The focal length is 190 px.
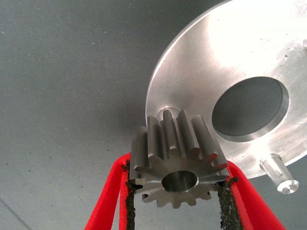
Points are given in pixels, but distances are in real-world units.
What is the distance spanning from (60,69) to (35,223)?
0.587 feet

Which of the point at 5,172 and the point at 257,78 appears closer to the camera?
the point at 257,78

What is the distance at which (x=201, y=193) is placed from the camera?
0.269ft

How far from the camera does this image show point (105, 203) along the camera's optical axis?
0.064m

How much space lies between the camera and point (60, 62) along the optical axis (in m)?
0.106

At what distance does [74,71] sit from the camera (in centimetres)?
11.0

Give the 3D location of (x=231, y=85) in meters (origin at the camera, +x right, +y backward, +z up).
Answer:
(0.045, -0.112, 0.019)

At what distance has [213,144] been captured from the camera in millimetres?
71

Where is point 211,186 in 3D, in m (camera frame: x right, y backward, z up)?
(0.023, -0.079, -0.030)

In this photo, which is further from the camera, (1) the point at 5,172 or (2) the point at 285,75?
(1) the point at 5,172

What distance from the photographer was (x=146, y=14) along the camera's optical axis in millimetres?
96

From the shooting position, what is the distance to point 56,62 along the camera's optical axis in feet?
0.349

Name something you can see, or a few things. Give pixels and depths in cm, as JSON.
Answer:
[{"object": "disc", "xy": [206, 63], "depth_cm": 10.4}]

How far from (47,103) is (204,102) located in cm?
10.1

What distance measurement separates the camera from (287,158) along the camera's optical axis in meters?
0.147

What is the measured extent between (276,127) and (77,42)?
0.141 metres

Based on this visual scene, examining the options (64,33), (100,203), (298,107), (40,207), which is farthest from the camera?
(40,207)

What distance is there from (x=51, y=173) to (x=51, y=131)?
46 millimetres
